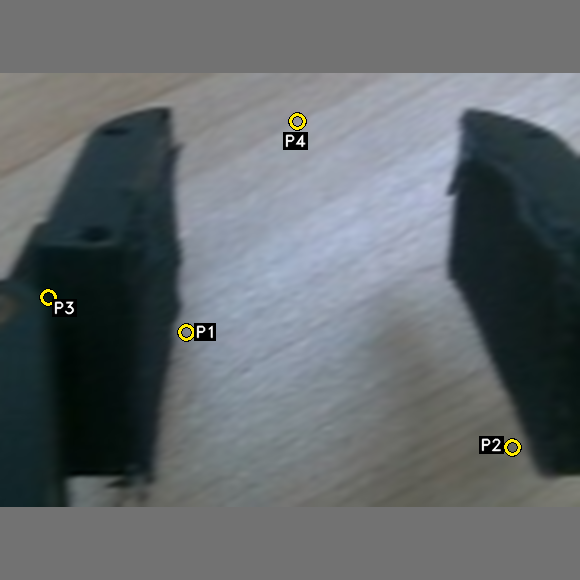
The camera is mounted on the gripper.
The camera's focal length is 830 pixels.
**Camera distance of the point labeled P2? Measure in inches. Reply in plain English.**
The point labeled P2 sits about 4.6 in away.

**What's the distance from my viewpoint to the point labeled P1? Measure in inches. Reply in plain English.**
It's roughly 4.6 in from the lens.

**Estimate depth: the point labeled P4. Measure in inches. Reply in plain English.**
I'd say 5.1 in.

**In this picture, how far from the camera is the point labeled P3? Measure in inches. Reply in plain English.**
Its depth is about 3.0 in.

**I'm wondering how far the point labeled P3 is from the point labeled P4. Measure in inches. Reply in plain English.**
About 2.6 in, straight-line.

